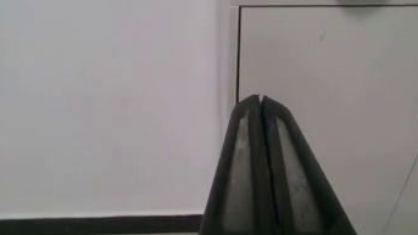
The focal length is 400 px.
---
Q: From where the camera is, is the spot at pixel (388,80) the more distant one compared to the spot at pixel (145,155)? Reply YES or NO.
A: NO
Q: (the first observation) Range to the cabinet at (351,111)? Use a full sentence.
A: The scene depth at the cabinet at (351,111) is 482 mm.
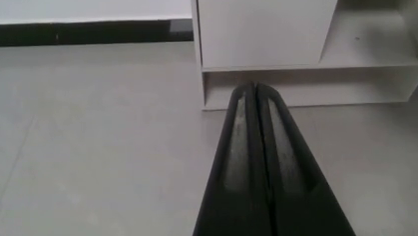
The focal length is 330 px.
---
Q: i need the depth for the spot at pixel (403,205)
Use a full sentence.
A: The spot at pixel (403,205) has a depth from the camera of 670 mm.
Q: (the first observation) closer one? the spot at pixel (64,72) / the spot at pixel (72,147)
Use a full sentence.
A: Out of the spot at pixel (64,72) and the spot at pixel (72,147), closest to the camera is the spot at pixel (64,72).
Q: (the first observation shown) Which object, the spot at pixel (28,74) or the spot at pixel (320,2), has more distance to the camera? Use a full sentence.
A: Looking at the spot at pixel (28,74) and the spot at pixel (320,2), the one further back is the spot at pixel (28,74).
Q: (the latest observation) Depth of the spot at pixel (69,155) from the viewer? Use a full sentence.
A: The range from the camera to the spot at pixel (69,155) is 758 mm.
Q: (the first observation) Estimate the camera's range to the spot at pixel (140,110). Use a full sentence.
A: The spot at pixel (140,110) is at a depth of 833 mm.
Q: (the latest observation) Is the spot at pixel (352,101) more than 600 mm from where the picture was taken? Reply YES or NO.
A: YES
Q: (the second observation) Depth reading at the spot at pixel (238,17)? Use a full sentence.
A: The distance from the camera to the spot at pixel (238,17) is 595 mm.
